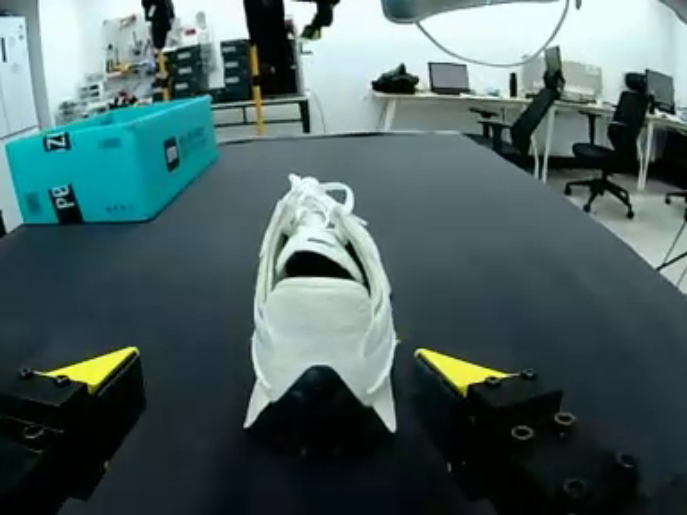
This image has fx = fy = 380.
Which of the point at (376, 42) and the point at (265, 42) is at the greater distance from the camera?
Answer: the point at (376, 42)
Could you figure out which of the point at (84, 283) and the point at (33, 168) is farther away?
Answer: the point at (33, 168)
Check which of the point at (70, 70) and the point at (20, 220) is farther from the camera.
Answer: the point at (70, 70)
